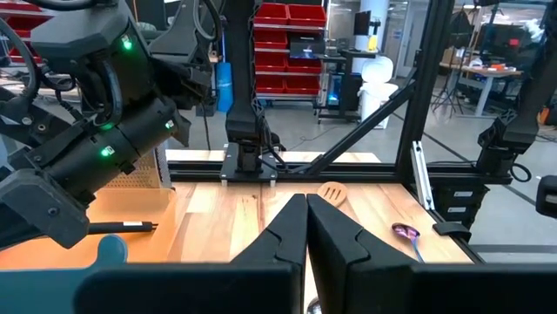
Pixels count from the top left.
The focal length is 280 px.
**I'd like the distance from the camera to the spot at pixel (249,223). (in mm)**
roughly 500 millimetres

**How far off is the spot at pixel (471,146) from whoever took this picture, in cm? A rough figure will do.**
roughly 314 centimetres

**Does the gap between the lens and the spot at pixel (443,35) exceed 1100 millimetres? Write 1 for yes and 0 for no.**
0

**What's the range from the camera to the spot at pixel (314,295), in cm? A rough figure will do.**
roughly 37 centimetres

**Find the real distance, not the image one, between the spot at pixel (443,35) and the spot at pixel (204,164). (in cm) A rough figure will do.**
roughly 57 centimetres

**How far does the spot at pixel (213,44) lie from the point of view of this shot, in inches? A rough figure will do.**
roughly 14 inches

